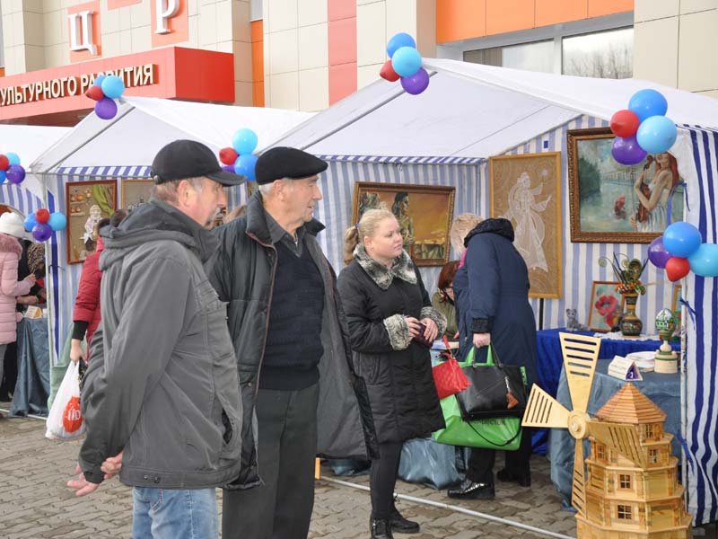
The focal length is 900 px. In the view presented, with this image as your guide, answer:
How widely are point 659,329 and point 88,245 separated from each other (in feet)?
17.7

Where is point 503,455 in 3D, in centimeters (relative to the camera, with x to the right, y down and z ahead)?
(109, 141, 682)

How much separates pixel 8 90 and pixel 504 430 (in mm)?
15594

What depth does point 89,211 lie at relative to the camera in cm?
862

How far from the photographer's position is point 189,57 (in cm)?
1480

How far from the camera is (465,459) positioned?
6.01m

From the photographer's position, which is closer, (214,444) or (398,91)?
(214,444)

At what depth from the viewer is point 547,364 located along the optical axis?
6.80m

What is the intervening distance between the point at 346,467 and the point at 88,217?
392 centimetres

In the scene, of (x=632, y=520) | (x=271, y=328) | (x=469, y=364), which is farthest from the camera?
(x=469, y=364)

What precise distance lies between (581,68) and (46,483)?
7.44 meters

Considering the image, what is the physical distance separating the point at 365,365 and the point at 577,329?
3101 millimetres

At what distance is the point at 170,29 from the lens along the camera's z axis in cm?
1612

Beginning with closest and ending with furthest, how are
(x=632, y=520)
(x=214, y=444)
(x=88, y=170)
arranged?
1. (x=214, y=444)
2. (x=632, y=520)
3. (x=88, y=170)

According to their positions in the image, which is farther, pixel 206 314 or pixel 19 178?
pixel 19 178

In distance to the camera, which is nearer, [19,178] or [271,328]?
[271,328]

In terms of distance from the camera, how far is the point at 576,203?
7441mm

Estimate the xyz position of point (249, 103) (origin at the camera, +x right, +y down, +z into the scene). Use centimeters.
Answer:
(-188, -283, 1538)

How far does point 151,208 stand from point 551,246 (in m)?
5.48

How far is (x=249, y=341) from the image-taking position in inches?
126

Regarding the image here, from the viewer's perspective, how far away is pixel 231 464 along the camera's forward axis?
8.91ft

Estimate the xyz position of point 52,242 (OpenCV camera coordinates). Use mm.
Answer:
(-2857, -255, 8375)

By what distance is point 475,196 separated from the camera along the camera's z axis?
8344 mm
